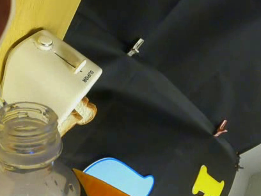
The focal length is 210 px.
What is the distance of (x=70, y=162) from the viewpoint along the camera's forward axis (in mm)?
628

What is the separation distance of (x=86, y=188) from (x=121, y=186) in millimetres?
638

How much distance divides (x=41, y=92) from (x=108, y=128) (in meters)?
0.49

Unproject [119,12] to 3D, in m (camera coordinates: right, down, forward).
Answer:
(-0.023, -0.498, 1.022)

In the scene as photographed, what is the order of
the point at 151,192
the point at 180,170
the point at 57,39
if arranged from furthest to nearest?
the point at 180,170 → the point at 151,192 → the point at 57,39

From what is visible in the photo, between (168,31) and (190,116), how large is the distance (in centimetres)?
54.8

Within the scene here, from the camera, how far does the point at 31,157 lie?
84 mm

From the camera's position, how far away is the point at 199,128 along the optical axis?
4.032ft

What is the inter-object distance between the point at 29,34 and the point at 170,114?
89.8 centimetres

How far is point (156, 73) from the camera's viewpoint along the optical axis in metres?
1.19

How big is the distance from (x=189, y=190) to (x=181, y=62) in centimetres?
72.2

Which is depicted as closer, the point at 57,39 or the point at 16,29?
the point at 16,29

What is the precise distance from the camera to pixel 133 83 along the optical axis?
1105mm

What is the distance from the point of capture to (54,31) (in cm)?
51.7

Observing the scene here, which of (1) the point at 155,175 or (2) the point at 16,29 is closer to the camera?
(2) the point at 16,29

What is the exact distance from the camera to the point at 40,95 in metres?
0.35

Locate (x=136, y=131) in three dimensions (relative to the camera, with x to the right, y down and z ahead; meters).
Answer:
(0.030, 0.159, 0.892)

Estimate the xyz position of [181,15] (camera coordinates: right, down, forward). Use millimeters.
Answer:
(296, -437, 965)

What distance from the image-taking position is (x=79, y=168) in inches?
24.94

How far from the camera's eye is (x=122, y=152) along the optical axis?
78.0 centimetres

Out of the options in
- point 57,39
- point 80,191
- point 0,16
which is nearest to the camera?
point 0,16

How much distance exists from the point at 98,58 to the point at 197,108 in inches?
27.16
